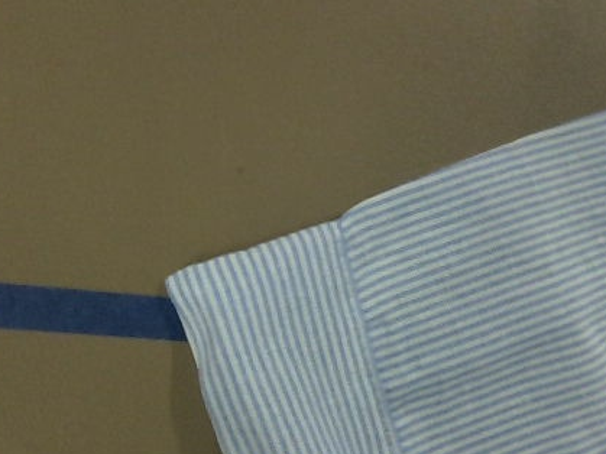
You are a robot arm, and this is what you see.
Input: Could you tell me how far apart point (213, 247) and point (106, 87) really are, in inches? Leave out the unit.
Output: 1.7
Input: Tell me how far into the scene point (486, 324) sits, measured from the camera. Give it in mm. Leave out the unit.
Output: 168
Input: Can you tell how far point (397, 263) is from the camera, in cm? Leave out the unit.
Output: 16.4
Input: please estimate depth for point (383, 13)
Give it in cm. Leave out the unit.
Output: 16.8
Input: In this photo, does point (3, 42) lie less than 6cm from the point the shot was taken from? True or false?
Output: false
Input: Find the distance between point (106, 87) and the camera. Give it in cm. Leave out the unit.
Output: 14.8
